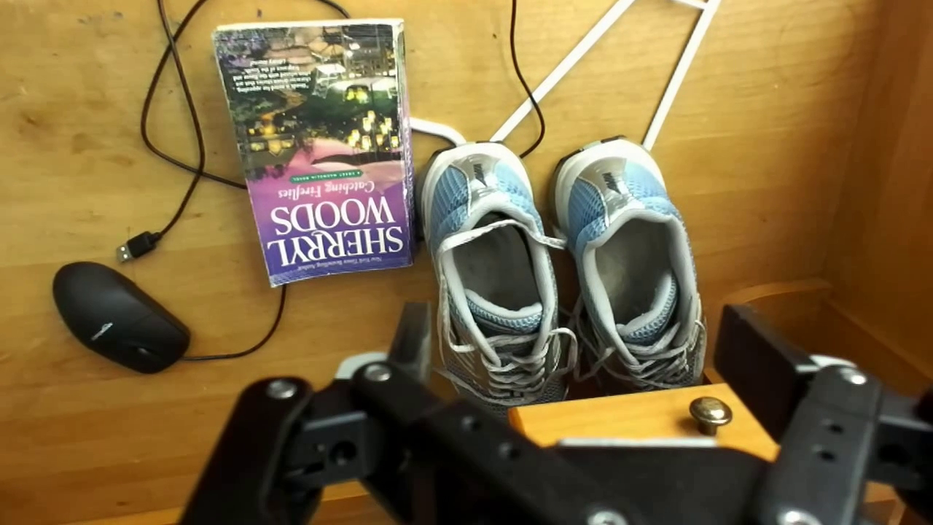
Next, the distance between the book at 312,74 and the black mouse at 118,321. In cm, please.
24.9 centimetres.

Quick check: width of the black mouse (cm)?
5.7 centimetres.

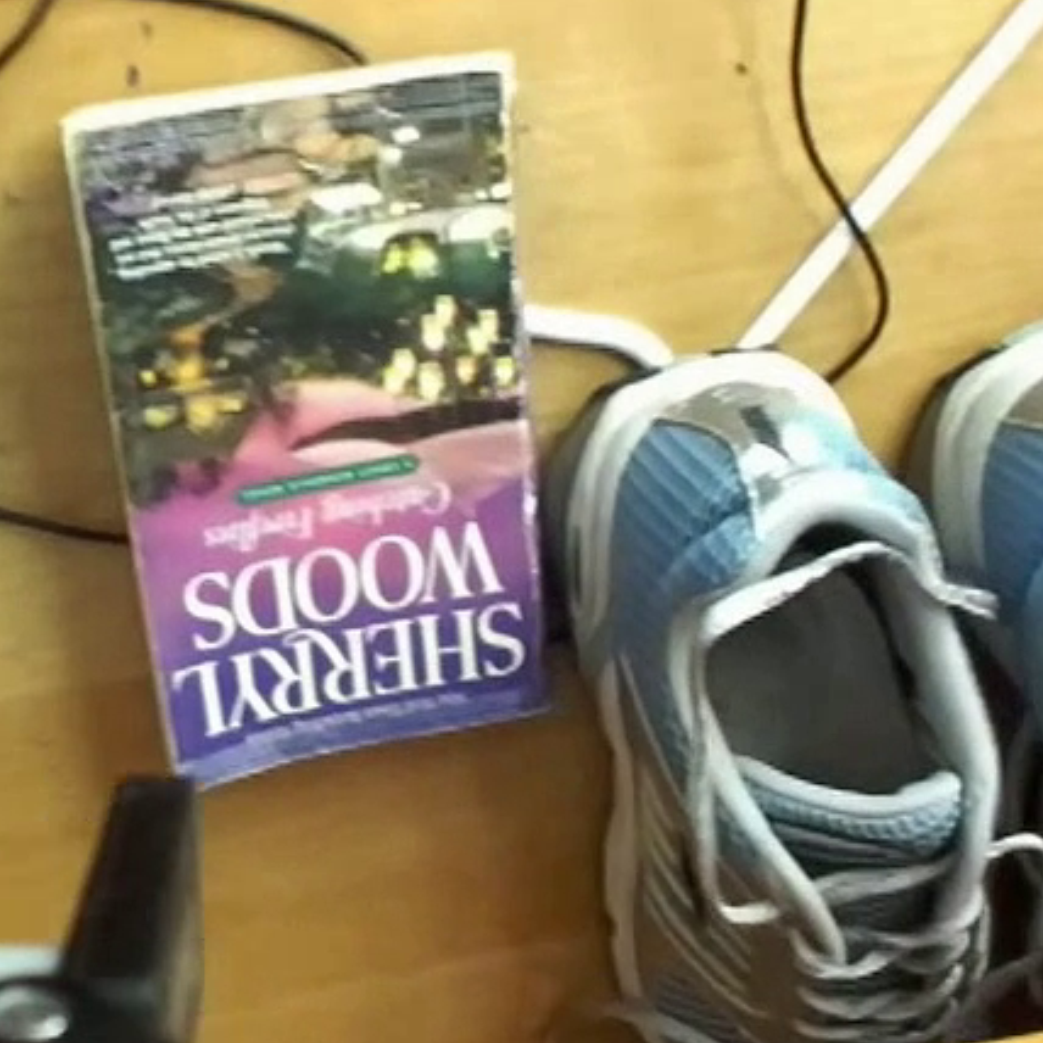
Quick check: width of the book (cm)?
10.4 centimetres.

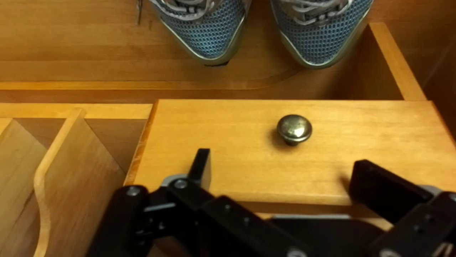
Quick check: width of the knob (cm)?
2.0 centimetres.

